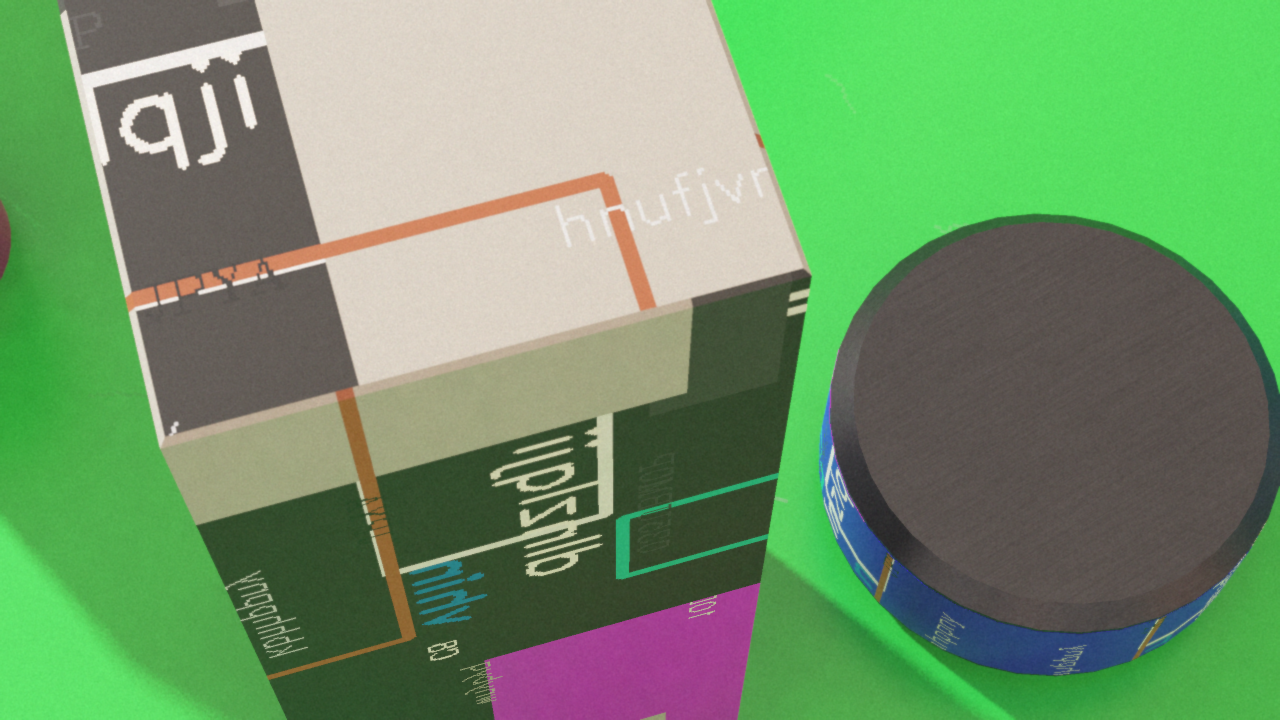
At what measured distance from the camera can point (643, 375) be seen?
10.48 inches

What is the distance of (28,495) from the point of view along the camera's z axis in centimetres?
46.1

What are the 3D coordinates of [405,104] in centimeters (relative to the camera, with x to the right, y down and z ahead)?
(-2.6, -2.9, 26.3)

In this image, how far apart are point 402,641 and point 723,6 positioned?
22.5cm

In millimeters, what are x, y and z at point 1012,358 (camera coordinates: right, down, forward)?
(70, 0, 436)

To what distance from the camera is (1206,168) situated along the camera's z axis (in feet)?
1.62

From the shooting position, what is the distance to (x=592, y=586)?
1.073 feet

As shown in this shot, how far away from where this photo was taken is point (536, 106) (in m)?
0.26

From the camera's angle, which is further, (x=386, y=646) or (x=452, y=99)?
(x=386, y=646)

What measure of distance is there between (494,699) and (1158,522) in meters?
0.13

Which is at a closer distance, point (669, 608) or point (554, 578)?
point (554, 578)

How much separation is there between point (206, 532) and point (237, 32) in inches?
2.27

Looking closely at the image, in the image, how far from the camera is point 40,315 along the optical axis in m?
0.48

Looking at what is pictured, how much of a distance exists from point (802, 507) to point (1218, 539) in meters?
0.08

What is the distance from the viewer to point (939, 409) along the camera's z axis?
0.43 m

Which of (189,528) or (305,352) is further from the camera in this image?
(189,528)

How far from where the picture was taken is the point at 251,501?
266 mm

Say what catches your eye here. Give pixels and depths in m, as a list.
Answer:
- can [1048,443]: 0.429 m
